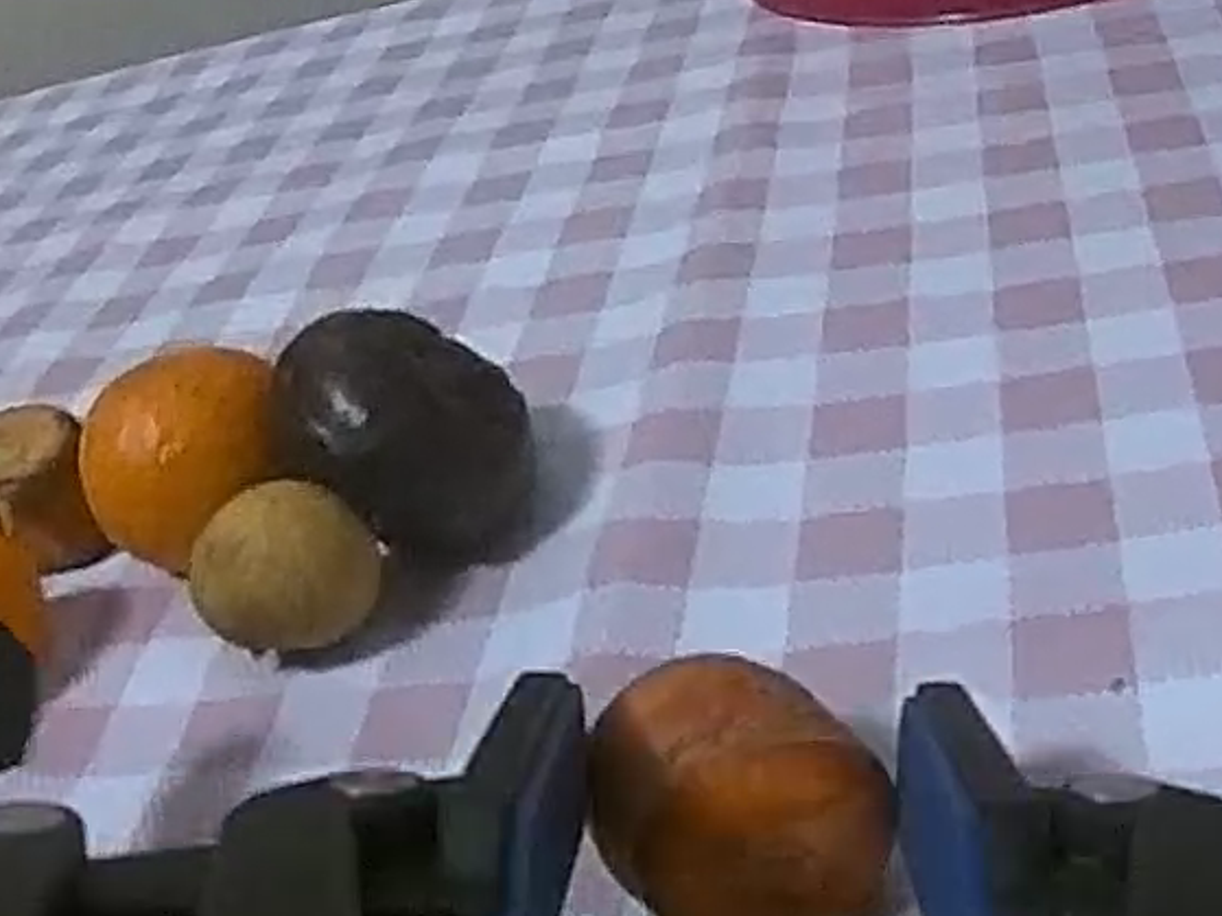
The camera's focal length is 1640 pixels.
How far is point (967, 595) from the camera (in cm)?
20.8
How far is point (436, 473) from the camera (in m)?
0.229
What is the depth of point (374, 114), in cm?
43.6
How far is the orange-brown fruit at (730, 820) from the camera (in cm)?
14.2
